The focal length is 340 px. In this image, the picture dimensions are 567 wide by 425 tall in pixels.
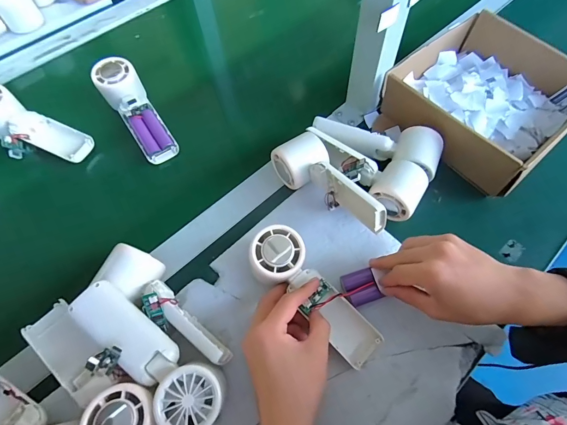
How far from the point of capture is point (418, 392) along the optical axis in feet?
1.062

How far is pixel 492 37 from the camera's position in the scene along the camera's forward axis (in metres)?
0.484

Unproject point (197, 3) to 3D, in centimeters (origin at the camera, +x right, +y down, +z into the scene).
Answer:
(-17.0, -42.0, 69.0)

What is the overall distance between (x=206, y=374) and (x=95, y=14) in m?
0.645

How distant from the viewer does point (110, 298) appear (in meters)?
0.330

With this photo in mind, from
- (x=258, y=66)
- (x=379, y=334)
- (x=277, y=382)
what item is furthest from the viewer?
(x=258, y=66)

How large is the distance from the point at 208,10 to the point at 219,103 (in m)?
0.218

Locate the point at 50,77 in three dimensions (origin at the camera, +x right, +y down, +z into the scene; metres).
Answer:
(-0.427, -0.250, 0.651)

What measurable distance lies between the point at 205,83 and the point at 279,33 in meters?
0.243

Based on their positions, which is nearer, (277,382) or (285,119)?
(277,382)

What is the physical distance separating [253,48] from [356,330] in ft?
2.674

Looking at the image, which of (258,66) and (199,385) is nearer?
(199,385)

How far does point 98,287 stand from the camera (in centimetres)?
33.1

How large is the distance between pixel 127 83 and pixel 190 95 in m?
0.364

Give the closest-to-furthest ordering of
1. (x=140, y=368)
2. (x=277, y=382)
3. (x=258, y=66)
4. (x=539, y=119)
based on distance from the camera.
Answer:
(x=277, y=382)
(x=140, y=368)
(x=539, y=119)
(x=258, y=66)

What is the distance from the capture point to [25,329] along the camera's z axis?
1.114ft

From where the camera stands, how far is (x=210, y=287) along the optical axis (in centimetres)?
38.1

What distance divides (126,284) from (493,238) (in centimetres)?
43.3

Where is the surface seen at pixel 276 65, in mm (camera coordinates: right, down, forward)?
(-17, -408, 937)

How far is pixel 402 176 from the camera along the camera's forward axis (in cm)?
38.2

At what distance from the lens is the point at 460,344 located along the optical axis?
0.344m

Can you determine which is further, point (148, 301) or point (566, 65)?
point (566, 65)

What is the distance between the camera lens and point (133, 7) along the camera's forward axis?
24.82 inches
